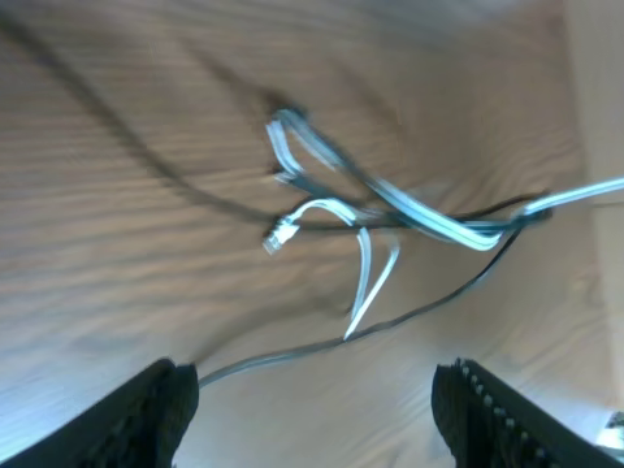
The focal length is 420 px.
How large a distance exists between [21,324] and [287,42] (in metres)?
0.264

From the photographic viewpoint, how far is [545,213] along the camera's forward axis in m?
0.635

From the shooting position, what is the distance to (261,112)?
313mm

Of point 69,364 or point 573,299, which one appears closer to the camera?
point 69,364

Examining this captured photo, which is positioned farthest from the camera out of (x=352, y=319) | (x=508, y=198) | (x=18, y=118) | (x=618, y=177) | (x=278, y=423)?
(x=618, y=177)

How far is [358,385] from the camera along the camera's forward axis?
0.359 meters

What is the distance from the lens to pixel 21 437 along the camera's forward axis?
20.8cm

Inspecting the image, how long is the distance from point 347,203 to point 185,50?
0.172 meters

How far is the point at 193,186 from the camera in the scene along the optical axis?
0.275m

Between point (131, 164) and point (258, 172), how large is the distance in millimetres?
89

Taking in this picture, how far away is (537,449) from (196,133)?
0.263 m

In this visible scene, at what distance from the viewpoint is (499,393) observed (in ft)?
0.247

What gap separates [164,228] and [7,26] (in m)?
0.130

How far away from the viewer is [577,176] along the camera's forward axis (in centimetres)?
73.7

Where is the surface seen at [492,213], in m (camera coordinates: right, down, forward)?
(0.226, -0.025, 0.528)

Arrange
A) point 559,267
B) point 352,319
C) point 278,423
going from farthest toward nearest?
point 559,267, point 352,319, point 278,423

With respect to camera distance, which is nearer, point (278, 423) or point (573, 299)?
point (278, 423)

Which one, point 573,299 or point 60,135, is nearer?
point 60,135

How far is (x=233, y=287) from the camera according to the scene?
28.9 cm

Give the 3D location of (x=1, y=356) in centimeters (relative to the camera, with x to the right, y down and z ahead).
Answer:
(-15.1, 6.0, 20.5)

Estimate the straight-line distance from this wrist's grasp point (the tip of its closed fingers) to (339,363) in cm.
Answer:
26.3

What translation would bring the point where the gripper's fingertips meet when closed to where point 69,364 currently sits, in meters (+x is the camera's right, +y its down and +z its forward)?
(-0.128, 0.035, 0.128)

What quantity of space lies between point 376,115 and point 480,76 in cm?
22.4

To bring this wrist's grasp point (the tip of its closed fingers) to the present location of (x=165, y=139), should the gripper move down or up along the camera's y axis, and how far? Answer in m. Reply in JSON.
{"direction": "up", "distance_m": 0.093}

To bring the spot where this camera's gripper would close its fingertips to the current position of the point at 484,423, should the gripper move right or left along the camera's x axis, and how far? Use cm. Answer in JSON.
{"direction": "right", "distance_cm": 3.2}

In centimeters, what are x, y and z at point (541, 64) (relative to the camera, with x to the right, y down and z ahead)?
(36.7, -27.1, 66.6)

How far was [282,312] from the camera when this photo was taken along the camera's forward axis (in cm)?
31.4
